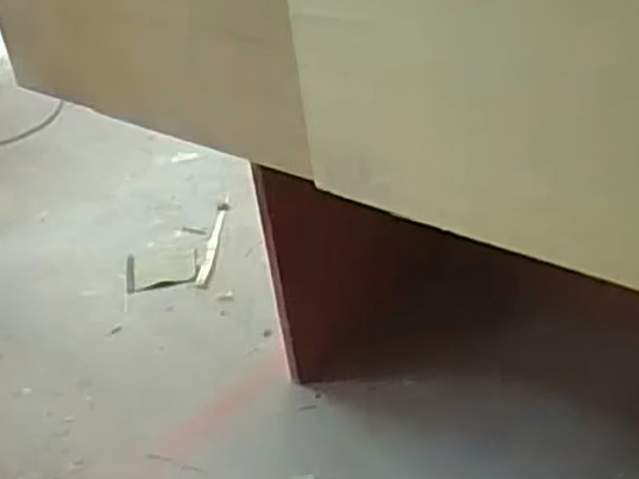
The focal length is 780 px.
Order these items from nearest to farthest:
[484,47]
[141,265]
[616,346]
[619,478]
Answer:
[484,47]
[619,478]
[616,346]
[141,265]

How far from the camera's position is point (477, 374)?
3.487ft

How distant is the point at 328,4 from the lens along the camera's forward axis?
0.606m

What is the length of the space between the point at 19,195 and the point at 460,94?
1398 mm

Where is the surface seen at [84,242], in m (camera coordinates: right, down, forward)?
(-0.450, 0.006, 1.508)

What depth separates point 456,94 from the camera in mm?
586

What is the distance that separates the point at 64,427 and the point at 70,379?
100mm

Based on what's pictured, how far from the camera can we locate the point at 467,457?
98.9cm

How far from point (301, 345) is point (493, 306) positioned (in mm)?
275

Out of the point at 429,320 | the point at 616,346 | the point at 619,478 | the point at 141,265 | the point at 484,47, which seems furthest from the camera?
the point at 141,265

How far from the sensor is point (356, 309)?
1.134 metres

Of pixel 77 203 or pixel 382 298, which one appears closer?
pixel 382 298

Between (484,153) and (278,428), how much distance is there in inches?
24.14

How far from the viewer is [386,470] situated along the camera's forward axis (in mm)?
987

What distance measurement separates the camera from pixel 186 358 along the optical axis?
47.70 inches

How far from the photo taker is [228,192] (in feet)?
5.427

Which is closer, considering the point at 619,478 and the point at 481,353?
the point at 619,478

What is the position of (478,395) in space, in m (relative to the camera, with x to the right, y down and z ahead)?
(0.212, 0.208, 1.045)

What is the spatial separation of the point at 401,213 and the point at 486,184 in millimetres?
78

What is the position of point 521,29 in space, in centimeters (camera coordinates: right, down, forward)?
(14.0, -14.5, 54.3)

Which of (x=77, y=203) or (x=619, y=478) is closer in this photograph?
(x=619, y=478)

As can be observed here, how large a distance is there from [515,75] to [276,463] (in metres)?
0.646

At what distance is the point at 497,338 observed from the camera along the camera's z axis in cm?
106.9
